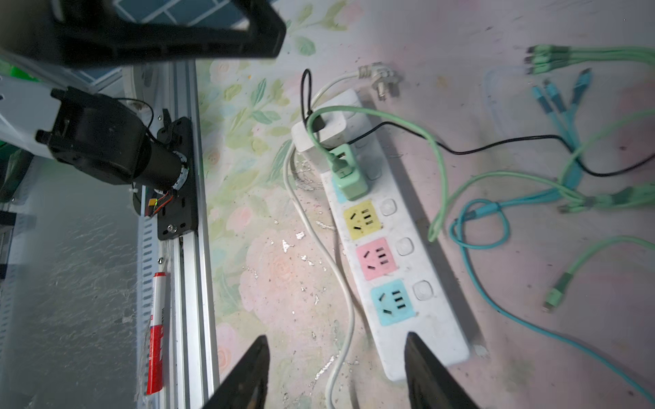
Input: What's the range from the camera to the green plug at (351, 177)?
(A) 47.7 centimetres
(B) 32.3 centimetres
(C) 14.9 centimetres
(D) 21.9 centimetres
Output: D
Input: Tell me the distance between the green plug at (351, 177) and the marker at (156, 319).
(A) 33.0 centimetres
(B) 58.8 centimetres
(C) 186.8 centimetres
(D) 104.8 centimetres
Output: A
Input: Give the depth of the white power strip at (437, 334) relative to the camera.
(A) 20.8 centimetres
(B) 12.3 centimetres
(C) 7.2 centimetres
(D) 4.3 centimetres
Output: A
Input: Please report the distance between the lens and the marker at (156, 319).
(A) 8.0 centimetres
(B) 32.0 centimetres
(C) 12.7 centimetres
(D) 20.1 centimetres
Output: B
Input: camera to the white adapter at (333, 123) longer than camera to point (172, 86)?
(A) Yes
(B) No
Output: B
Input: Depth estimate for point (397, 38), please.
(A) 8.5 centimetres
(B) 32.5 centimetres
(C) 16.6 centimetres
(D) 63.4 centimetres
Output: B
